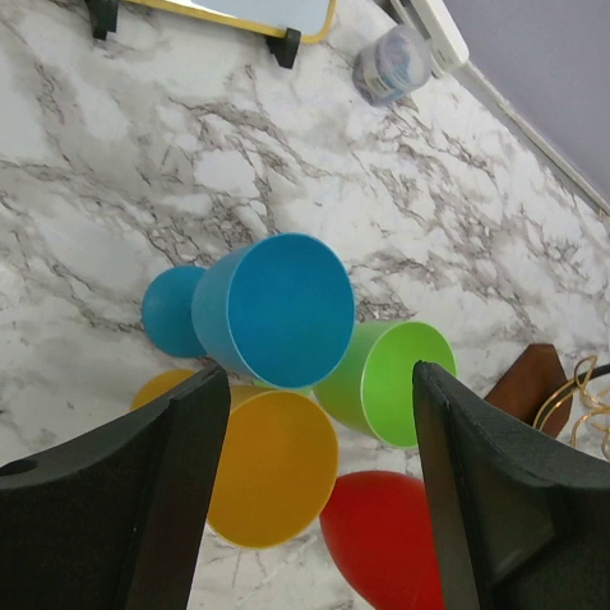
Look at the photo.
> Does reaching the small jar mean moving the hand left or right?
I'd say right.
> In which direction and by how much should the end effector translate sideways to align with the whiteboard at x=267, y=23? [millimetres] A rough figure will do.
Should be 53 millimetres to the left.
> What is the distance between the camera and the whiteboard? [millimetres] A rough figure will do.
Depth: 411 millimetres.
> Along the approach axis only, how far from the fingertips to the small jar? [millimetres] A rough figure will do.
I'd say 391 millimetres.
